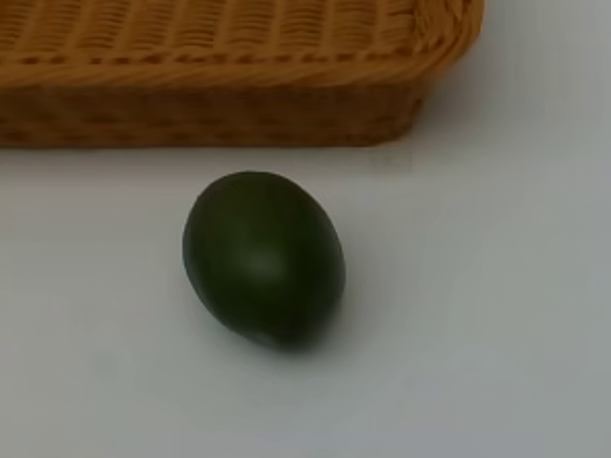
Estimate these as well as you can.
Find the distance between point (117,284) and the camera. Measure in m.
0.536 m
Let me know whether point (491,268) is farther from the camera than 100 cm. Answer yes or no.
no
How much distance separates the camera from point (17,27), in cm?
69.9 cm
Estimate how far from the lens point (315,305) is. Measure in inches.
18.5 in
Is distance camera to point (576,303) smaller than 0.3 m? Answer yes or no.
no
